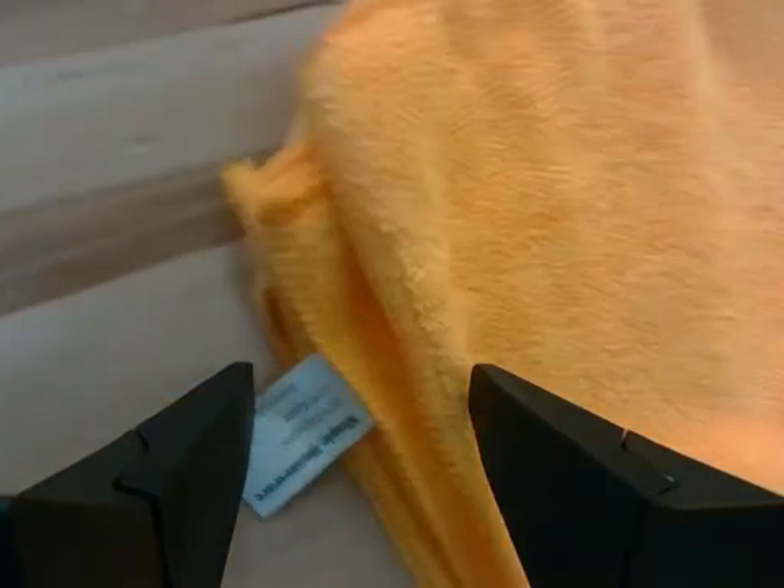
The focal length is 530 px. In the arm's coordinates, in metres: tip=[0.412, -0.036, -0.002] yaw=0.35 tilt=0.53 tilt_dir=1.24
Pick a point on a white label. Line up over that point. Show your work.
White label: pixel (306, 432)
Where the gripper would land: (370, 390)
Gap right in the image ≈ -0.013 m
Gap up in the image ≈ -0.008 m
Image right, in the arm's axes = (cos(yaw), sin(yaw)) = (cos(0.35), sin(0.35)) = (0.939, 0.343)
Image up, in the arm's axes = (-sin(yaw), cos(yaw)) = (-0.343, 0.939)
Move = gap right * image right + gap up * image up = -0.013 * (0.939, 0.343) + (-0.008) * (-0.343, 0.939) = (-0.009, -0.012) m
Goal = tip + move = (0.412, -0.036) + (-0.009, -0.012) = (0.403, -0.048) m
Length of the move = sqrt((-0.009)^2 + (-0.012)^2) = 0.015 m
Lined up already (within 0.02 m)? 0.015 < 0.02, so yes
